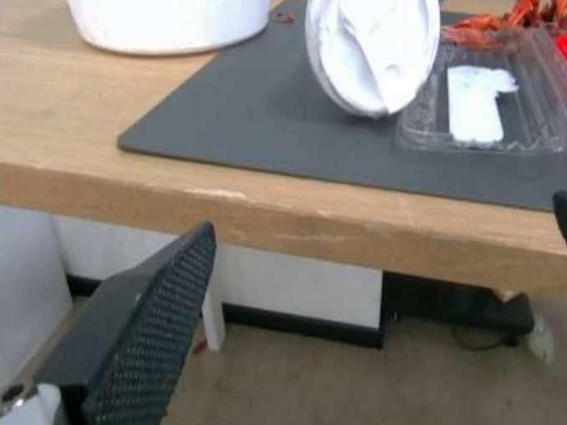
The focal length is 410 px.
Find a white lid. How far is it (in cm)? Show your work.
Pixel: (374, 7)
Endpoints: (306, 24), (439, 24)
Size in the image = 439 - 306 = 133 px
Actual size: about 8.4 cm
Distance from the camera = focal length * actual size / size in the image = 410 * 8.4 / 133 = 25.9 cm
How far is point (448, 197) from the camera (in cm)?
22.0
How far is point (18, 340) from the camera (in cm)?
99.4
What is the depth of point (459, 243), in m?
0.198
